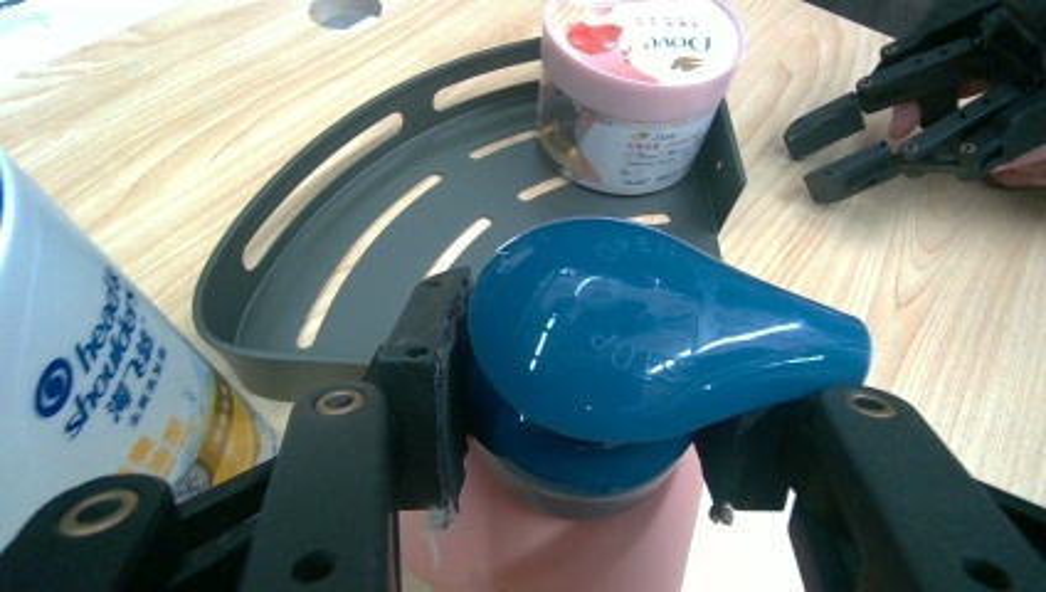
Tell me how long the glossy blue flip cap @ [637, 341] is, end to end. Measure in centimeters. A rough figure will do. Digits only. 6
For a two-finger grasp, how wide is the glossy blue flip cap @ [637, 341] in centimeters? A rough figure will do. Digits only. 3
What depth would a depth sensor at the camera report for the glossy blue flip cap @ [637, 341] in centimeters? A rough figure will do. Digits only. 8
